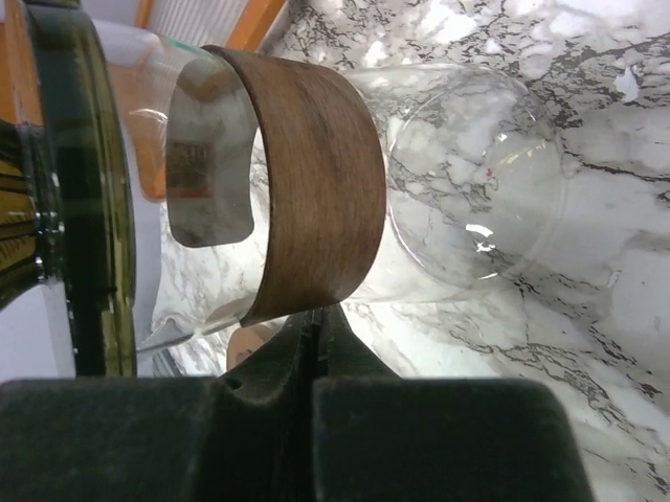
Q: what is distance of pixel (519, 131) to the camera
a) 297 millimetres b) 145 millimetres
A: b) 145 millimetres
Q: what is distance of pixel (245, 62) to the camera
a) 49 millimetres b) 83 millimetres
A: b) 83 millimetres
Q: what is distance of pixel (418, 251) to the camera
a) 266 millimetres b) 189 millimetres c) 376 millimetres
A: b) 189 millimetres
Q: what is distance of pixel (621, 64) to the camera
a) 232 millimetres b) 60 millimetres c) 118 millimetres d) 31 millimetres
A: c) 118 millimetres
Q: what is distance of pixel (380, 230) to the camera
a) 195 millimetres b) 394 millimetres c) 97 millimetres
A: c) 97 millimetres
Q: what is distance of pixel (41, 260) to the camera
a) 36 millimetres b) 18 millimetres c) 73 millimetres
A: c) 73 millimetres
